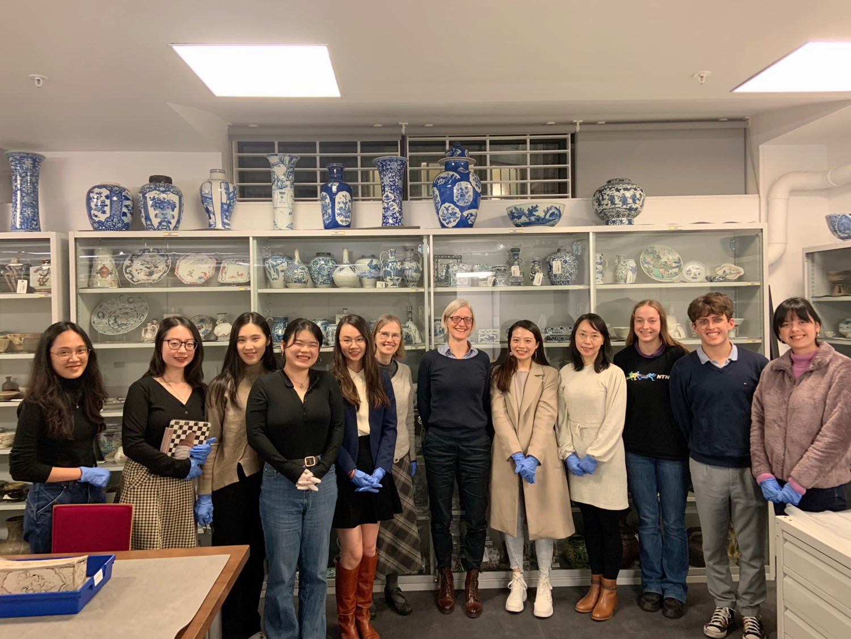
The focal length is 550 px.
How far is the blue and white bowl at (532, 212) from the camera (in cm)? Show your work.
Opposite edges: (505, 210), (564, 209)
Real span ≈ 36.0 cm
Span in the image = sqrt((564 - 505)^2 + (210 - 209)^2) = 59 px
Distance from the camera = focal length * real span / span in the image = 550 * 36.0 / 59 = 335.6 cm
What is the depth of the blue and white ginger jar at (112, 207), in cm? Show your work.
Opposite edges: (85, 205), (133, 205)
Real span ≈ 29.0 cm
Span in the image = 133 - 85 = 48 px
Distance from the camera = focal length * real span / span in the image = 550 * 29.0 / 48 = 332.3 cm
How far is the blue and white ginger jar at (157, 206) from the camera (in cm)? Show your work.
Opposite edges: (161, 175), (161, 231)
Real span ≈ 34.1 cm
Span in the image = 231 - 175 = 56 px
Distance from the camera = focal length * real span / span in the image = 550 * 34.1 / 56 = 334.9 cm
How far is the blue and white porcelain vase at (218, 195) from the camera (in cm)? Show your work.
Opposite edges: (218, 169), (218, 229)
Real span ≈ 37.4 cm
Span in the image = 229 - 169 = 60 px
Distance from the camera = focal length * real span / span in the image = 550 * 37.4 / 60 = 342.8 cm
